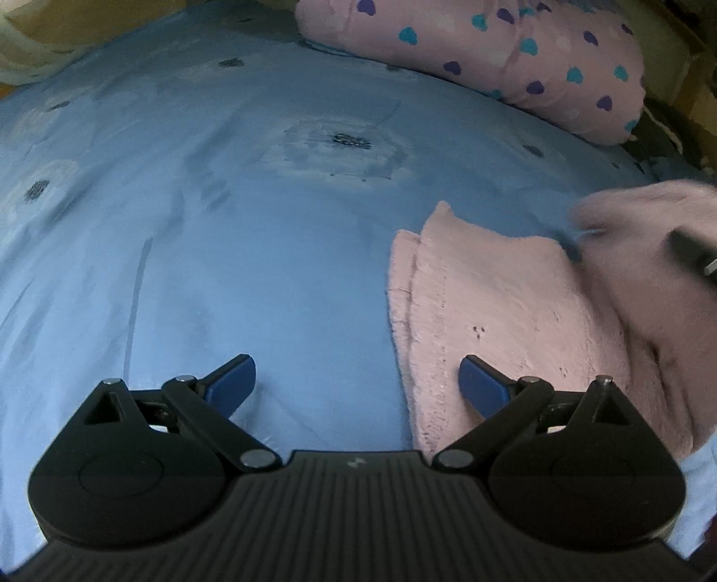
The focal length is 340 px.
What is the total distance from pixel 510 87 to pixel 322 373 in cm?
72.6

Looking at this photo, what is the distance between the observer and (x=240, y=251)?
237 mm

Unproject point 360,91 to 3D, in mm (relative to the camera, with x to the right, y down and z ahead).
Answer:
(3, -317, 499)

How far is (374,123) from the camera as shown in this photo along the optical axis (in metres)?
0.414

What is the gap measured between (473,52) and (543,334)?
2.085 feet

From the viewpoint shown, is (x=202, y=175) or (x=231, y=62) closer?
(x=202, y=175)

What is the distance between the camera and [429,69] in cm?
62.5

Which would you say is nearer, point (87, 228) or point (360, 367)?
point (360, 367)

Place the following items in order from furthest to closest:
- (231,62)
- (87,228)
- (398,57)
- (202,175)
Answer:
1. (398,57)
2. (231,62)
3. (202,175)
4. (87,228)

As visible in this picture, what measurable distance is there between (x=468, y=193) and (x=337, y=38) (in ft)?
1.795

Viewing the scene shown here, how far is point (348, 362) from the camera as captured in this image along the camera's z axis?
0.642ft

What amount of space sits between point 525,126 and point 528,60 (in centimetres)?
15.4

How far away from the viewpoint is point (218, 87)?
0.428 meters

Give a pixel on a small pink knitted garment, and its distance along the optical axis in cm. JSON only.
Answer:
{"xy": [506, 313], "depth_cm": 19.9}

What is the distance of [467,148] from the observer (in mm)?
427

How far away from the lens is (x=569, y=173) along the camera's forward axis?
0.491 m

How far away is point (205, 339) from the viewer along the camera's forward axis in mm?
187

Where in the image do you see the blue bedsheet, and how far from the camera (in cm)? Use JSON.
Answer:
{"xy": [223, 223], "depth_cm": 25.1}

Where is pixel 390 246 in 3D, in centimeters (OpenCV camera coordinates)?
(2.5, -2.6, 26.5)
